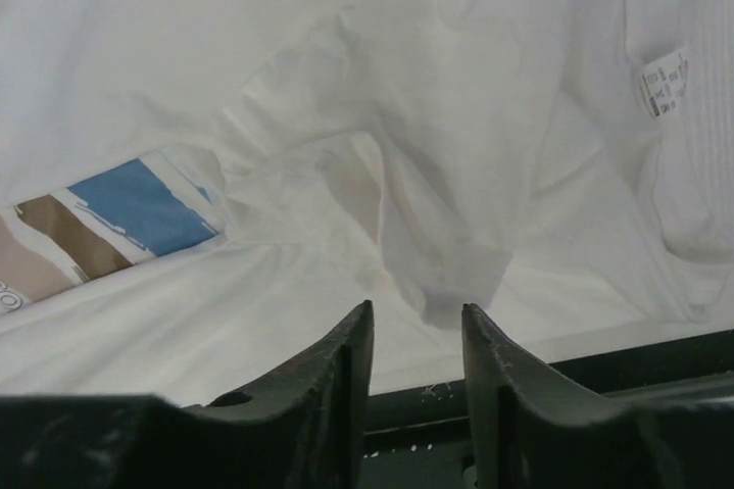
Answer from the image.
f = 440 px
* **camera range to the label (centimeters):** 18.7
